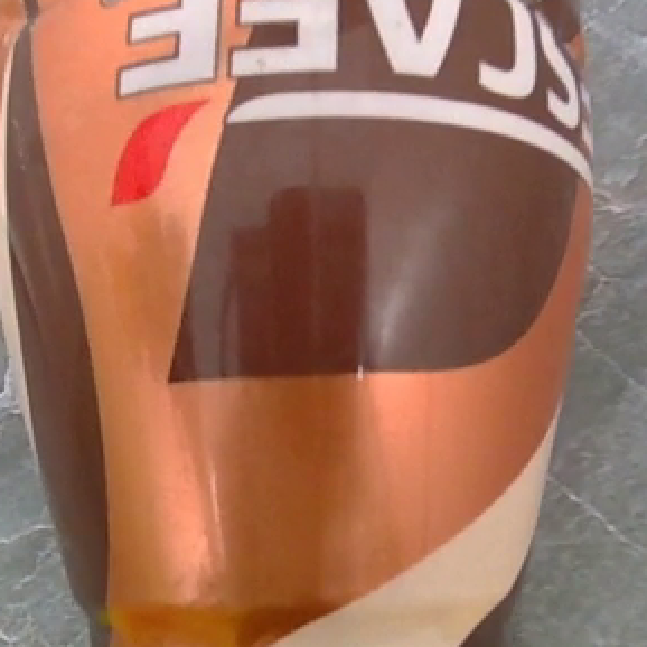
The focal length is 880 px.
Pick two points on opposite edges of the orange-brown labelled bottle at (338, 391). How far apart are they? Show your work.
True size: about 4.4 cm
Edges: (21, 391), (560, 391)
Size in pixels = 560 - 21 = 539 px
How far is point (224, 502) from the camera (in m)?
0.06
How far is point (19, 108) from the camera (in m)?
0.07
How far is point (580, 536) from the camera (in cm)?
10.8
